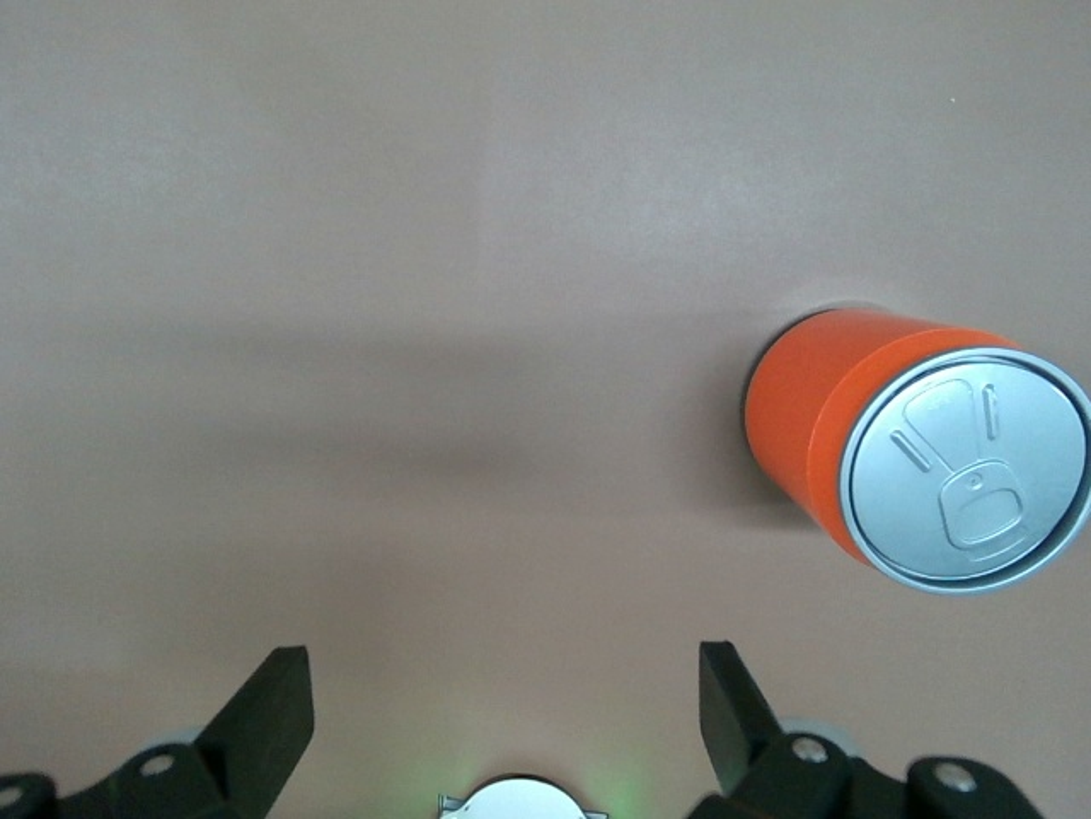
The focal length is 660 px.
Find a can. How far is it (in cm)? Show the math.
Position in the image: (929, 442)
Edges: (894, 577), (942, 324)
Size in pixels = √((942 − 894)² + (577 − 324)²) = 258 px
Real size ≈ 17.0 cm
Depth = focal length × real size ÷ size in pixels = 660 × 17.0 ÷ 258 = 43.5 cm
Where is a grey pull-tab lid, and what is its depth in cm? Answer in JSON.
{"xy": [964, 468], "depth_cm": 41.5}
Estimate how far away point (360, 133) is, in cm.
57.1
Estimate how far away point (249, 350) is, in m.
0.619
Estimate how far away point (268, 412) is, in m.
0.632
